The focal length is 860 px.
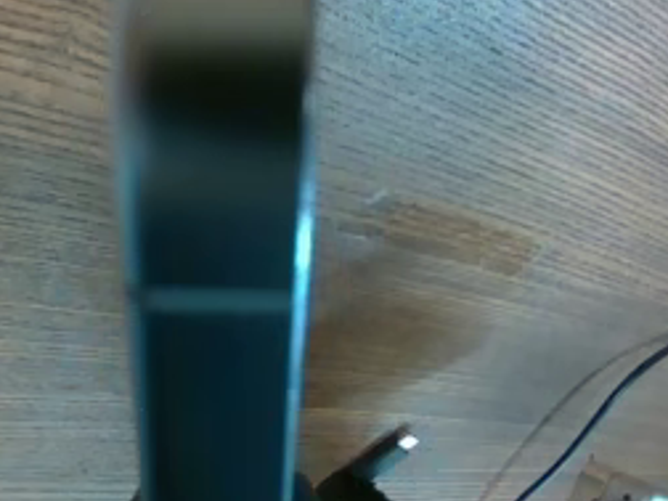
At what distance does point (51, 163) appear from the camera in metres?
0.179

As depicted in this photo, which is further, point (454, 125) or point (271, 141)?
point (454, 125)

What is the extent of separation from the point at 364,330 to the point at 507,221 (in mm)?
57

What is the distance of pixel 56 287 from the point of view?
207mm

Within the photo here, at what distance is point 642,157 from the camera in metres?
0.290

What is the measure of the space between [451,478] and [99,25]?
0.318 m

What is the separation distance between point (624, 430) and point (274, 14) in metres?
0.479

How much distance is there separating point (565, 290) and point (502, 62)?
5.18 inches

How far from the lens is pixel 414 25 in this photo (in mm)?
201

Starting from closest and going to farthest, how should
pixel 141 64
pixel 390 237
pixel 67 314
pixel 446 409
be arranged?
1. pixel 141 64
2. pixel 67 314
3. pixel 390 237
4. pixel 446 409

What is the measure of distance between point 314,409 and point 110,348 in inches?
3.91

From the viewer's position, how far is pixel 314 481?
354 millimetres

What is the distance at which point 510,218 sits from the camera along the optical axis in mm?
280

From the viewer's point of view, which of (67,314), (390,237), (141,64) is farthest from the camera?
(390,237)

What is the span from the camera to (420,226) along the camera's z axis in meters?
0.259

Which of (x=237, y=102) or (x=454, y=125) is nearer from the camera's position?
(x=237, y=102)

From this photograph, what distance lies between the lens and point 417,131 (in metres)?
0.228

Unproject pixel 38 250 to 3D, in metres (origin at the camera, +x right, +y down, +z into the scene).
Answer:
(-0.070, 0.000, 0.195)

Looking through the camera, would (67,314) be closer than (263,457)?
No

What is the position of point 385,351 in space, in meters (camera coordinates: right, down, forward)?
(0.017, 0.035, 0.304)

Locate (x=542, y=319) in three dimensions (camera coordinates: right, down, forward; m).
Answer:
(0.078, 0.026, 0.342)

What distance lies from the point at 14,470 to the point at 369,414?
13.6 centimetres

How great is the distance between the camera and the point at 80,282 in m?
0.209
